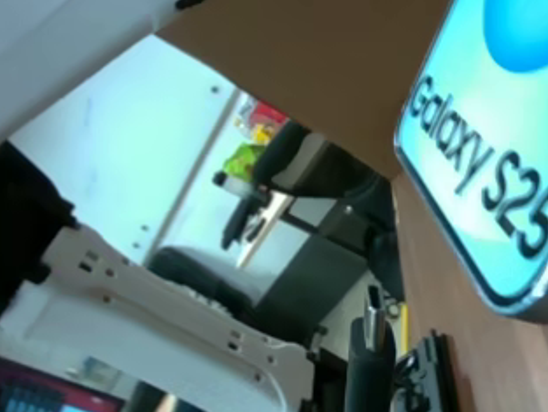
The camera is separated from the spot at column 214, row 128 by 2.81 m.
Seen from the camera, of the spot at column 105, row 14 and the spot at column 144, row 83 the further one is the spot at column 144, row 83.
Between the spot at column 424, row 311 and the spot at column 240, row 172, the object deeper in the scene is the spot at column 240, row 172.
The Euclidean distance from the spot at column 214, row 128 to the spot at column 424, row 311 measures 2.28 m.
The camera's distance to the spot at column 158, row 262 comes out to 3.04 m.
The spot at column 245, row 272 appears at a camera distance of 2.98 m.
